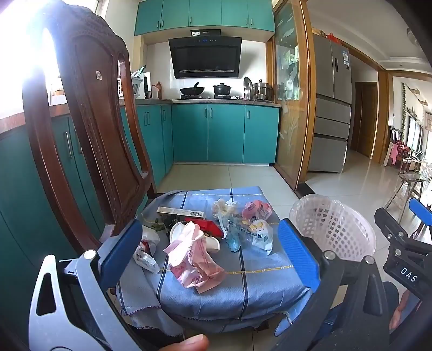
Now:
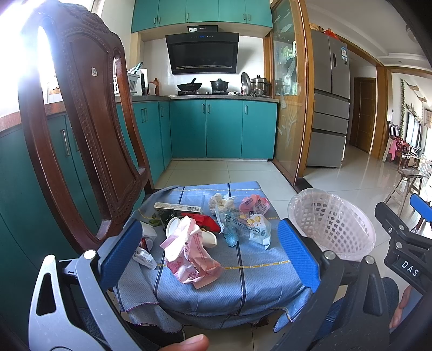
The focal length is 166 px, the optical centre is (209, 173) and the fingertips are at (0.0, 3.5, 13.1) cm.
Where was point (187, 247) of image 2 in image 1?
[191, 252]
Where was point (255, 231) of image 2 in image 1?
[258, 236]
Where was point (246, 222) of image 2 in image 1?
[249, 227]
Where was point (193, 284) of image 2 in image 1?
[196, 288]
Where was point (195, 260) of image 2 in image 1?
[199, 265]
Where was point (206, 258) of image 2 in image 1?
[209, 263]
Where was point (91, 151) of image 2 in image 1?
[96, 155]
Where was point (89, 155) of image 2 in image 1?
[93, 159]
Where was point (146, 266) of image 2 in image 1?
[149, 270]
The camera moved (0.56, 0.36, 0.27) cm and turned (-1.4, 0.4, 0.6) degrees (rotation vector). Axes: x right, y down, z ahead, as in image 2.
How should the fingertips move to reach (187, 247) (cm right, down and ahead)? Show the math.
Match in image 1: (191, 252)
Lens distortion: small
With the camera's turn undone = (191, 252) rotated by (1.4, -0.4, -0.6) degrees = (191, 247)
Disparity in x = 191 − 187 = 4 px, too small to triangulate
Depth ≈ 23.5 cm
Right of the camera ≈ -3.3 cm
Down from the camera ≈ 11.2 cm
From the fingertips = (right, down, depth) − fingertips = (-3.3, 11.2, 23.5) − (0.0, 3.5, 13.1) = (-3.3, 7.7, 10.4) cm
Between the fingers? no
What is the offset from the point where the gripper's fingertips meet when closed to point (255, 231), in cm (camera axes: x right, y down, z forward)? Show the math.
Match in image 1: (258, 236)
Lens distortion: small
With the camera's turn undone = (258, 236) rotated by (1.4, -0.4, -0.6) degrees = (257, 231)
Disparity in x = 257 − 255 = 2 px, too small to triangulate
Depth ≈ 33.2 cm
Right of the camera ≈ 10.1 cm
Down from the camera ≈ 12.4 cm
From the fingertips = (right, down, depth) − fingertips = (10.1, 12.4, 33.2) − (0.0, 3.5, 13.1) = (10.1, 8.9, 20.1) cm
Between the fingers? no
